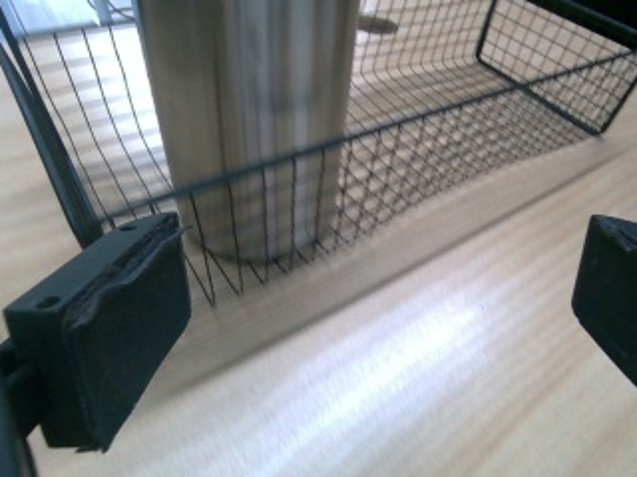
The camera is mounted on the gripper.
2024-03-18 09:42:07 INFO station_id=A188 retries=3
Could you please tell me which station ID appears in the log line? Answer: The station ID in the log line is A188.
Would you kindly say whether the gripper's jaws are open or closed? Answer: The gripper's jaws are open, with a wide gap between them.
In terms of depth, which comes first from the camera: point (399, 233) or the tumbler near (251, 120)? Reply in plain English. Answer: Of point (399, 233) and the tumbler near (251, 120), the camera is closer to the tumbler near (251, 120).
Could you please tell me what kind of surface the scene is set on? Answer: It is a light, wood-grain surface with a glossy reflection on it.
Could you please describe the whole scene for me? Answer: A dark wire mesh basket stands on a light wood-grain surface, with a shiny, silvery cylindrical object seen at the basket. Two dark gripper jaws appear at the left and right edges, and light reflects off the surface between them.
